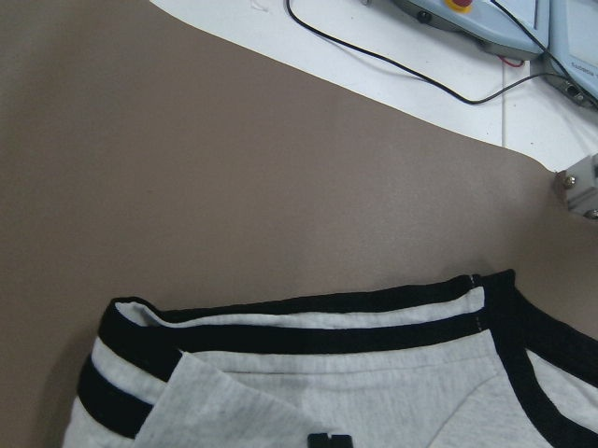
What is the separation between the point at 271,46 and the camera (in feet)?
1.402

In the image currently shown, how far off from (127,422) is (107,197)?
4.09 inches

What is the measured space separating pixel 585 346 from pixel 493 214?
0.092 metres

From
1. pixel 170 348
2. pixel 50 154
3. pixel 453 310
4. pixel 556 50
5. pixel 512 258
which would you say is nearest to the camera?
pixel 170 348

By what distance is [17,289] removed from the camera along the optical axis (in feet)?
0.593

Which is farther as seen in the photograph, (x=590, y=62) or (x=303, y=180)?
(x=590, y=62)

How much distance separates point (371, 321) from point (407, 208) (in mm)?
76

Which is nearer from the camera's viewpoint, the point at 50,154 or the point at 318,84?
the point at 50,154

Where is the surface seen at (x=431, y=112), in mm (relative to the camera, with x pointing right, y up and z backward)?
(138, 120, -455)

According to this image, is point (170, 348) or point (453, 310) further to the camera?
point (453, 310)

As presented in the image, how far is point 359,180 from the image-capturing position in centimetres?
25.6

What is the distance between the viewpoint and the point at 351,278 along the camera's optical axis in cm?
23.0

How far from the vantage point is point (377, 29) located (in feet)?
1.591

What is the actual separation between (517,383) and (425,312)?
0.062 metres

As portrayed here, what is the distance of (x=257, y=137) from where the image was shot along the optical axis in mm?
248

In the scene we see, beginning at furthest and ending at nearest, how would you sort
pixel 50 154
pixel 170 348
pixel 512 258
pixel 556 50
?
pixel 556 50 > pixel 512 258 > pixel 50 154 > pixel 170 348

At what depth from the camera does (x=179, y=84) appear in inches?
9.71

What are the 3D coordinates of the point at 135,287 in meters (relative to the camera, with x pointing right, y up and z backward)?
(-0.074, -0.028, -0.195)

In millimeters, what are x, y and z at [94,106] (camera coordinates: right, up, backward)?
(-106, 62, -226)

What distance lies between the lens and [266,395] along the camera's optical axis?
0.174 m

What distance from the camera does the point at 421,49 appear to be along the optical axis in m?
0.493

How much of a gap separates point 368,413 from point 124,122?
0.189 m

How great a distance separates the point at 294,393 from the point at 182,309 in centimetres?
6.3
